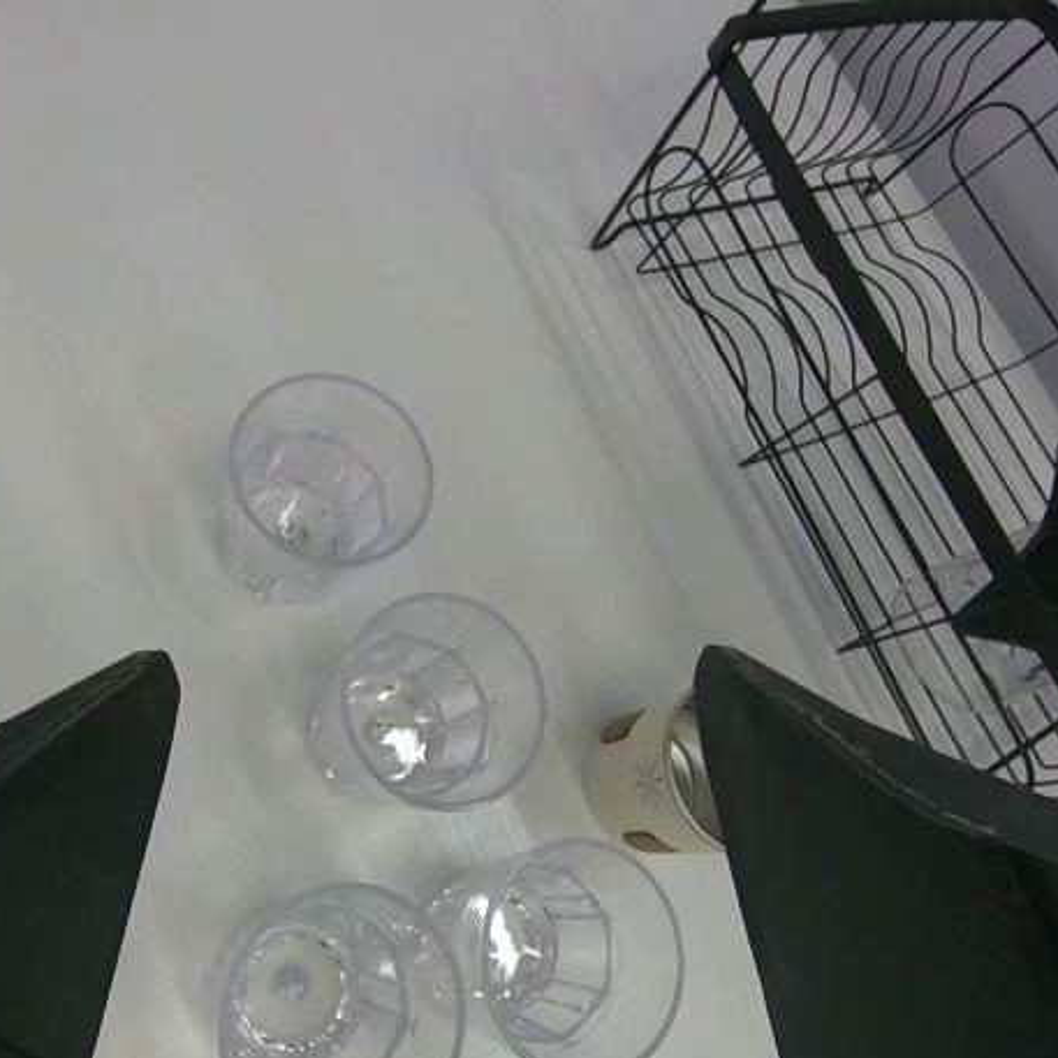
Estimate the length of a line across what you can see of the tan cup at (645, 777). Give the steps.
True size ~ 6.2 cm
Edge pixels: (632, 714), (661, 850)
Size in pixels = sqrt((661 - 632)**2 + (850 - 714)**2) = 139 px
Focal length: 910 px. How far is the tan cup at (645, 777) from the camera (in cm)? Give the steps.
Depth = focal length * true size / size in pixels = 910 * 6.2 / 139 = 40.6 cm
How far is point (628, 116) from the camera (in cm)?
61.8
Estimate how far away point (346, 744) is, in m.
0.401
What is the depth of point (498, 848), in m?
0.422
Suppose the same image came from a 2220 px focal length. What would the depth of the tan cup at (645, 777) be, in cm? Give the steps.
Depth = focal length * true size / size in pixels = 2220 * 6.2 / 139 = 99.0 cm
